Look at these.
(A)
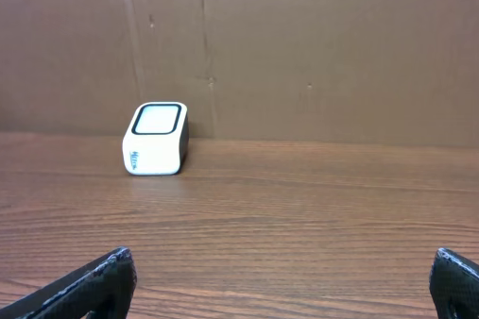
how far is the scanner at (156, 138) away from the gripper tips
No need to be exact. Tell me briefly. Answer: Around 44 cm to the scanner at (156, 138).
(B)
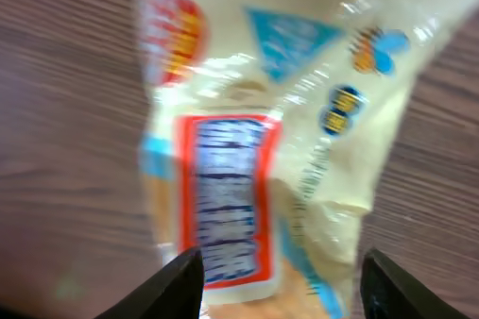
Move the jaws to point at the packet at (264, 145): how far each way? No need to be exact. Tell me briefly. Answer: Approximately 1 cm to the left and 2 cm up.
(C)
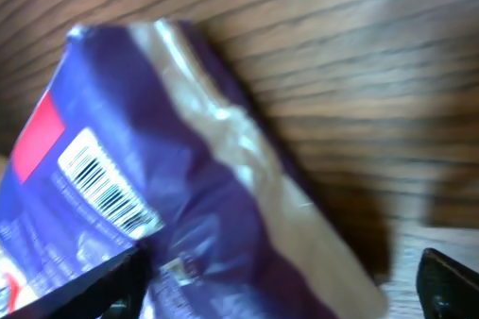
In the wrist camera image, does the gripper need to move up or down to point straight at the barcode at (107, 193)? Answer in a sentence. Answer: I'd say up.
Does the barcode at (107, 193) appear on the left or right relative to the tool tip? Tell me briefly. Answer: Should be left.
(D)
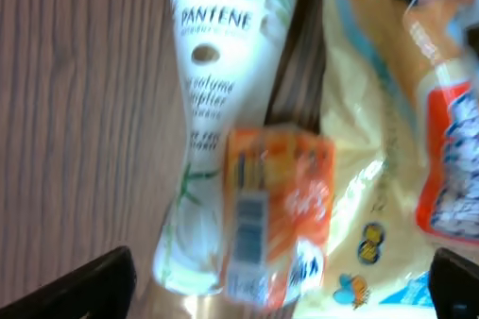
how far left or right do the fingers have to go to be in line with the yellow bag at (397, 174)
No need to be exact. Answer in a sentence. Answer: That's 6 cm to the right.
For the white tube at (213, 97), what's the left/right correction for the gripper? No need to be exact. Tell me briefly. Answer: Close to 3 cm to the left.
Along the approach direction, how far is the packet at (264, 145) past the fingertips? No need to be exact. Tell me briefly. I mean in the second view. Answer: 5 cm forward.
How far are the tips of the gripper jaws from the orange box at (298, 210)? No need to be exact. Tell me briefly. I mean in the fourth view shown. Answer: 4 cm, roughly.
